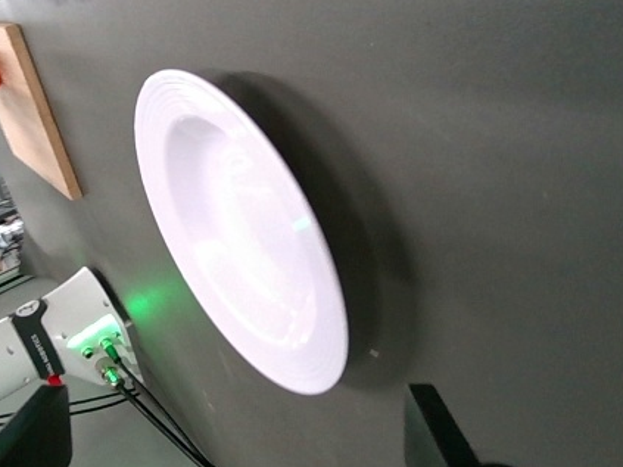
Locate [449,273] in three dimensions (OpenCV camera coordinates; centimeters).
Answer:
(6.2, 1.8, 26.4)

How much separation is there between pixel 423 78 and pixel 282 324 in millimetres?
207

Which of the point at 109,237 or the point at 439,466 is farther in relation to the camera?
the point at 109,237

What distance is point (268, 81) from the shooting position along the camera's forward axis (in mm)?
303

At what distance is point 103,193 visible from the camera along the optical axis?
2.195 feet

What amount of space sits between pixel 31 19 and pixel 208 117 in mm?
423

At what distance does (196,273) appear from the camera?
436 millimetres

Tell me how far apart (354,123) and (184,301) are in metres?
0.382

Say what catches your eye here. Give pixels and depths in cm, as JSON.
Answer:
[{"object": "plate", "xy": [237, 232], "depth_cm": 39.8}]

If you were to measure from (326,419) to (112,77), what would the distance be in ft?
1.100

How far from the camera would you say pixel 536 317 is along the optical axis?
0.778 ft

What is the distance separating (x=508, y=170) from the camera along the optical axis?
0.214 meters

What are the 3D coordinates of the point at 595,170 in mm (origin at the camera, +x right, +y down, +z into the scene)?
(91, -21, 189)

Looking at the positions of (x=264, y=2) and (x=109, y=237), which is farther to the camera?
(x=109, y=237)

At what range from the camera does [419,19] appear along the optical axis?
21.2 centimetres

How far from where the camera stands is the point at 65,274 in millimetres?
1184

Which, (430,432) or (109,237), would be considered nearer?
(430,432)

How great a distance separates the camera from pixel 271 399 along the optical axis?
52.1cm
